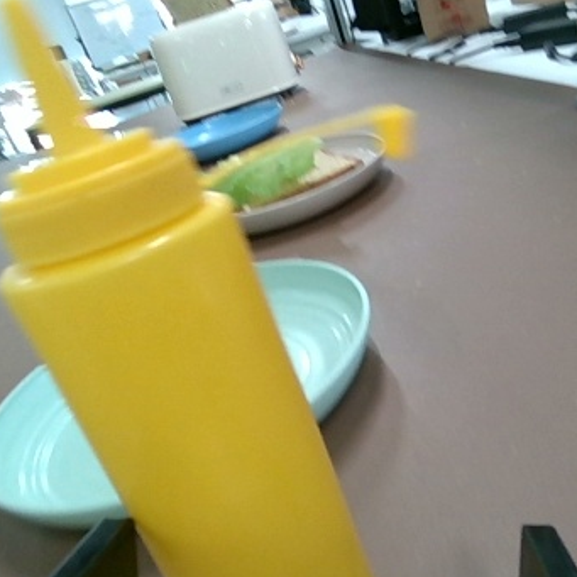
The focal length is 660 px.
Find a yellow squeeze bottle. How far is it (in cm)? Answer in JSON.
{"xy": [131, 286], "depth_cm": 10.5}
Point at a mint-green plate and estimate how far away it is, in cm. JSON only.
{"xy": [38, 469], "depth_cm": 29.7}
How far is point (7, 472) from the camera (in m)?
0.29
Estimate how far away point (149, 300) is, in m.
0.11
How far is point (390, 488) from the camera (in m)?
0.24
